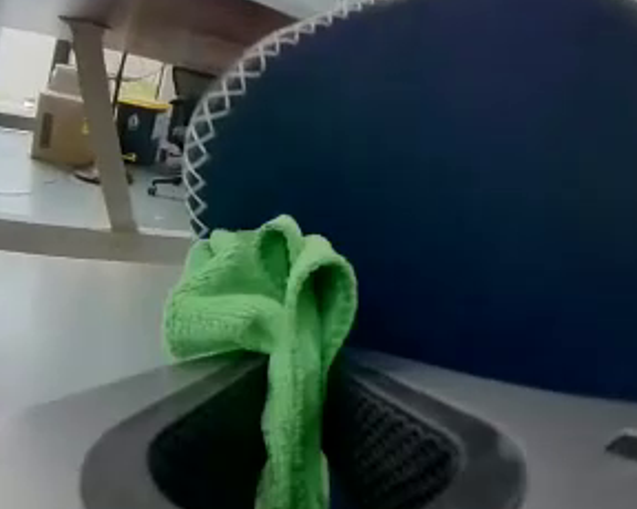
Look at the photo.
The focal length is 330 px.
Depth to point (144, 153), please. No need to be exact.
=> 2.4 m
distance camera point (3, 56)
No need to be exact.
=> 1.8 m
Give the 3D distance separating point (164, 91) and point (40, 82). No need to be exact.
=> 1.2 m
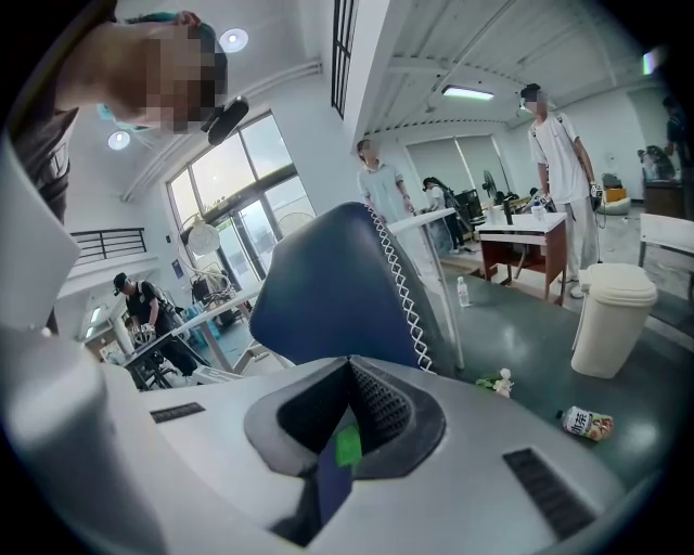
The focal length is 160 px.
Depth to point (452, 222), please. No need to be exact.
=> 2.9 m
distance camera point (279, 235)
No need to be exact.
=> 3.4 m
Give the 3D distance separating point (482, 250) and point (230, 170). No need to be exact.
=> 4.9 m
